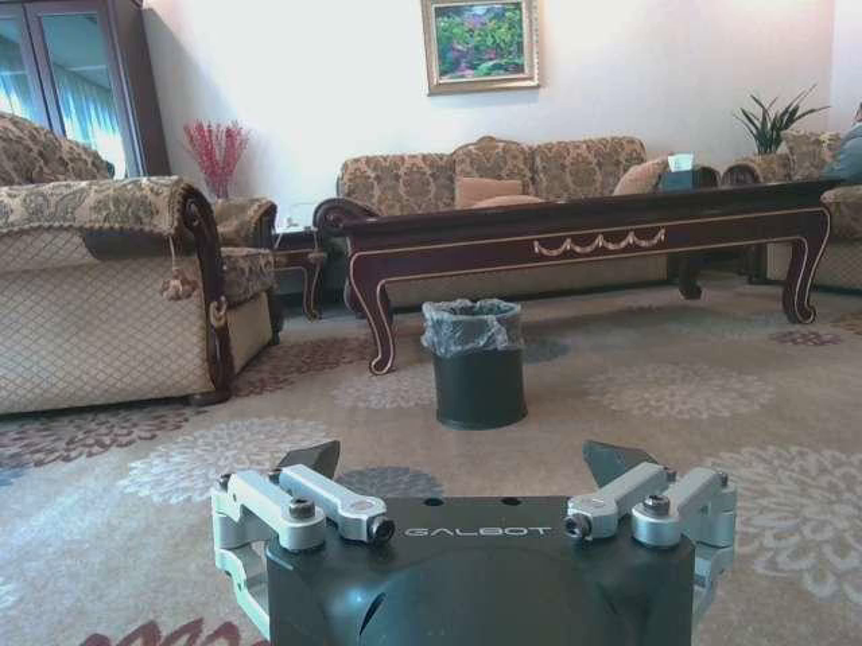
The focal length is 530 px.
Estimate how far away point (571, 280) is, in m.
3.013
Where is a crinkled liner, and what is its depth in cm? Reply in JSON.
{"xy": [462, 326], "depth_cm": 117.3}
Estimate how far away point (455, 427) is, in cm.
124.7
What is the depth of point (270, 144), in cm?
362.9
